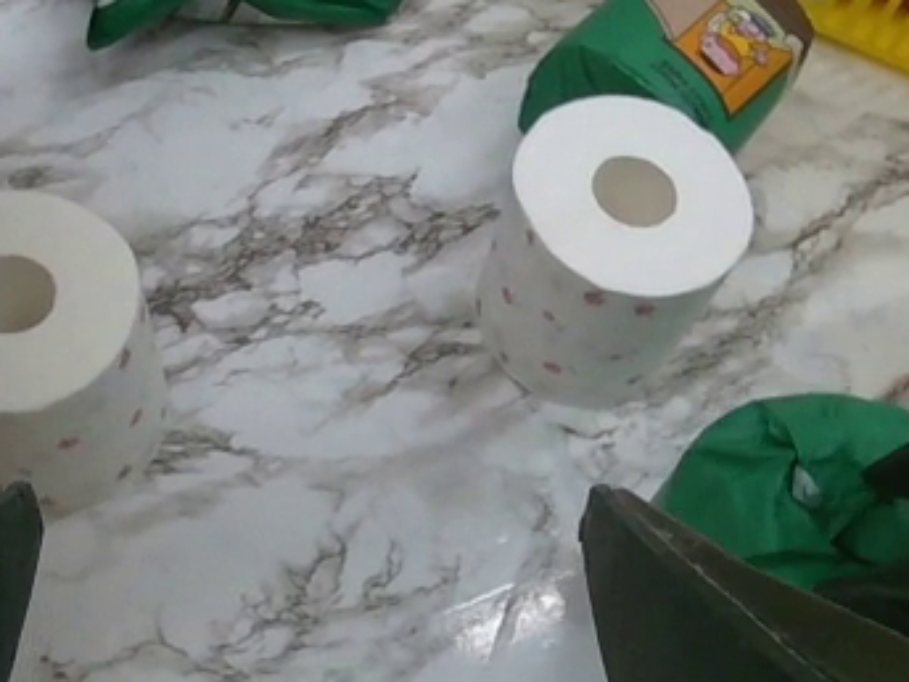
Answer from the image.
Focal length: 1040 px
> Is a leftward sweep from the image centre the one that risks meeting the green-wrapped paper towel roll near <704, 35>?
no
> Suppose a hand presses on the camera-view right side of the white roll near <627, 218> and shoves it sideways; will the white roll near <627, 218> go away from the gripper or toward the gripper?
toward the gripper
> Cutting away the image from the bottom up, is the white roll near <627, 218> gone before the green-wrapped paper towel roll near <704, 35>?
yes
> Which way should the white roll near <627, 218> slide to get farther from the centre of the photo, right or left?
right
